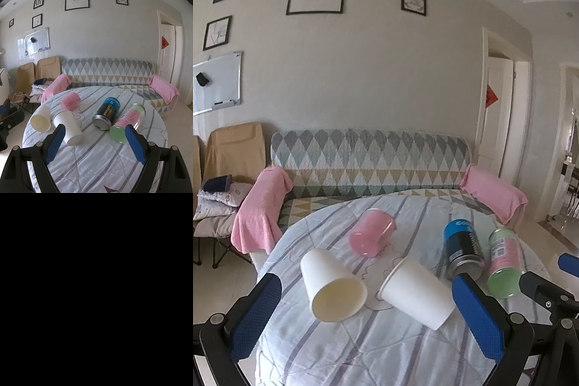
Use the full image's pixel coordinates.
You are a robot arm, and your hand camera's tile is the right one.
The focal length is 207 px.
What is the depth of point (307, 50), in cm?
106.6
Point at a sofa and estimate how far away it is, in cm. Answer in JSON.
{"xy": [370, 162], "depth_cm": 139.5}
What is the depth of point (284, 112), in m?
1.26
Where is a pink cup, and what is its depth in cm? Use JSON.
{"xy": [371, 231], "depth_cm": 33.5}
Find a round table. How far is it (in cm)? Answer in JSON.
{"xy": [370, 363], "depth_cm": 18.6}
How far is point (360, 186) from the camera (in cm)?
141.6
